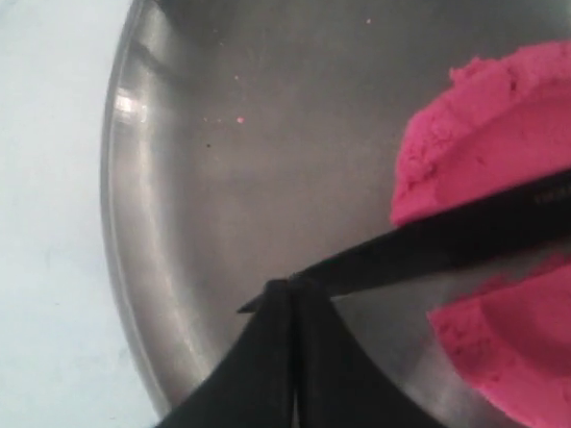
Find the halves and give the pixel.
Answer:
(492,127)

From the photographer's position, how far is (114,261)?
161mm

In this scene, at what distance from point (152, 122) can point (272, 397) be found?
0.111 meters

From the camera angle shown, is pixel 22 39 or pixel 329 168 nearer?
pixel 329 168

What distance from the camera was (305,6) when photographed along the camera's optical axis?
0.522 ft

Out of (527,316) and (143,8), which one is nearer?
(527,316)

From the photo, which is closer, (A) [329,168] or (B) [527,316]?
(B) [527,316]

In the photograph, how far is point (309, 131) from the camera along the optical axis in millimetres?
150

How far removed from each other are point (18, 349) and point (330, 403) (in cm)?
13.1

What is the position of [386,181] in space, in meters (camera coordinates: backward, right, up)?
(-0.140, 0.028, 0.009)

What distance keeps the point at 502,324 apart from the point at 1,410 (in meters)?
0.148

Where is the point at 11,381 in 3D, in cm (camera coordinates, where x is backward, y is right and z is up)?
(-16.4, -8.5, -5.2)

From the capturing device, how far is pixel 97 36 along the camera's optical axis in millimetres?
183

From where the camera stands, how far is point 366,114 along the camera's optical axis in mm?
146

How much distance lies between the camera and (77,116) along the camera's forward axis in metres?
0.178

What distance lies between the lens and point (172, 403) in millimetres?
136

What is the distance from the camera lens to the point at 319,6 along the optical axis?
15.8 cm
